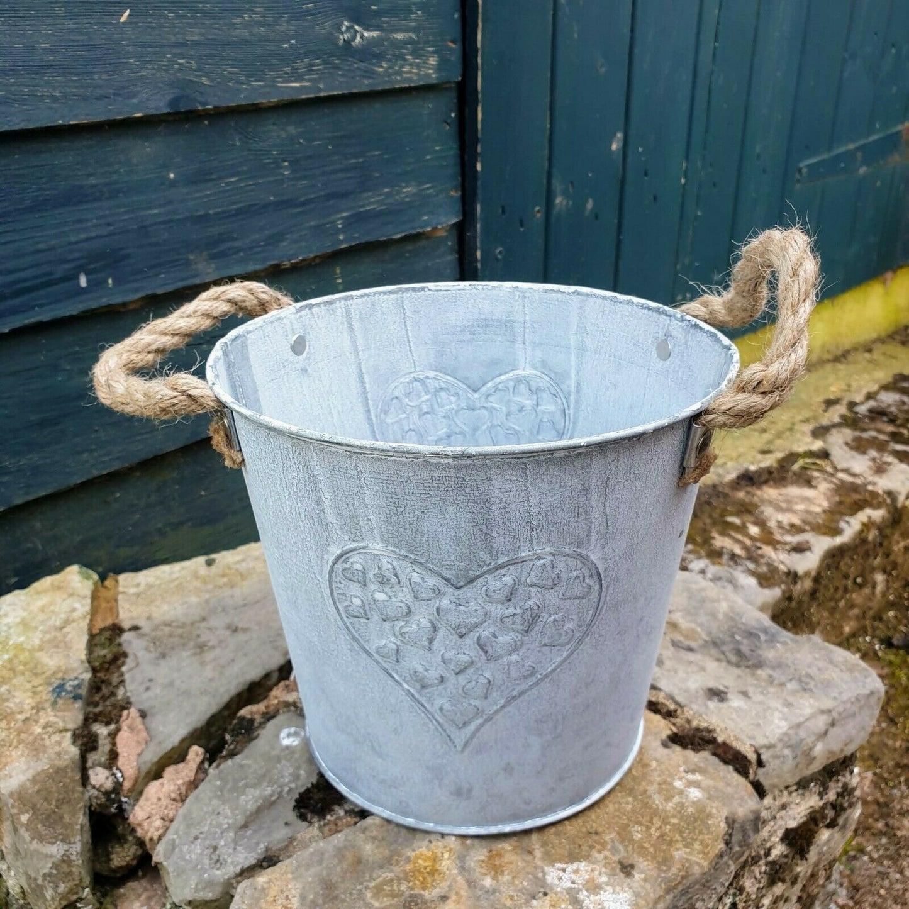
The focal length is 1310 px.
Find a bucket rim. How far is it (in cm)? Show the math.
Position in the image: (467, 451)
Opposite edges: (206, 379), (736, 368)
Span in the image = sqrt((736 - 206)^2 + (379 - 368)^2) = 530 px
Real span ≈ 20.3 cm
Distance = focal length * real span / span in the image = 1310 * 20.3 / 530 = 50.2 cm
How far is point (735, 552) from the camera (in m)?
0.95
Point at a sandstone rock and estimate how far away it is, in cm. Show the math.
Position in the image: (197, 649)
Opposite edges: (136, 794), (235, 549)
Span in the image = sqrt((235 - 136)^2 + (794 - 549)^2) = 264 px
Real span ≈ 14.5 cm
Distance = focal length * real span / span in the image = 1310 * 14.5 / 264 = 72.0 cm
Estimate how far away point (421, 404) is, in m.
0.68
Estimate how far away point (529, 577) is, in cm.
51.8
